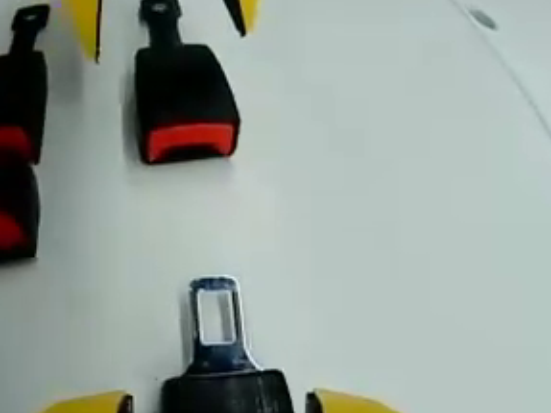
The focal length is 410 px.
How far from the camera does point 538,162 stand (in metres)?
0.31

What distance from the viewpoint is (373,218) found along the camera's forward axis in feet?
0.73

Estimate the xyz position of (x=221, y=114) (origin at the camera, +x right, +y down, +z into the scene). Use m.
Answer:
(-0.025, -0.045, 0.192)

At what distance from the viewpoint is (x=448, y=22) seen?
392 millimetres

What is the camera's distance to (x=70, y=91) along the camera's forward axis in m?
0.21

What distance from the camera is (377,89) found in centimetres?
28.5

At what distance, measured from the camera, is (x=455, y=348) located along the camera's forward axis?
0.19 metres

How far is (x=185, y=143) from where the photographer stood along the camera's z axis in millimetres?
194

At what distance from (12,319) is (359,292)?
162mm

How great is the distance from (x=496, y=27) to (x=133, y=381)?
52.4 centimetres

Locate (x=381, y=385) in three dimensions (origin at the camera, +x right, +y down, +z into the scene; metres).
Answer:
(0.052, 0.081, 0.173)

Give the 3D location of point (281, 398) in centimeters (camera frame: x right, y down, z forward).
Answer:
(0.4, 6.8, 13.3)

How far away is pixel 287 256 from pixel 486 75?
1.003 ft

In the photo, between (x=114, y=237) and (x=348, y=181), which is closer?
(x=114, y=237)

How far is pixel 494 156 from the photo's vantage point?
11.34 inches

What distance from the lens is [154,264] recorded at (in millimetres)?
175

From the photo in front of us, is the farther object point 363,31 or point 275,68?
point 363,31

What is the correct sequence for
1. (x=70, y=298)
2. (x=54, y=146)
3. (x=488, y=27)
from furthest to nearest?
(x=488, y=27) → (x=54, y=146) → (x=70, y=298)

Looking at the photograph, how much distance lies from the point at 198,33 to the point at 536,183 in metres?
0.29

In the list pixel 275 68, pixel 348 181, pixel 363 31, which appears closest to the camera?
pixel 348 181

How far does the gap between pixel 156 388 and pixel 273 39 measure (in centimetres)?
24.6

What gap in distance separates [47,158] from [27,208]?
0.160ft

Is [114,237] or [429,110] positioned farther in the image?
[429,110]
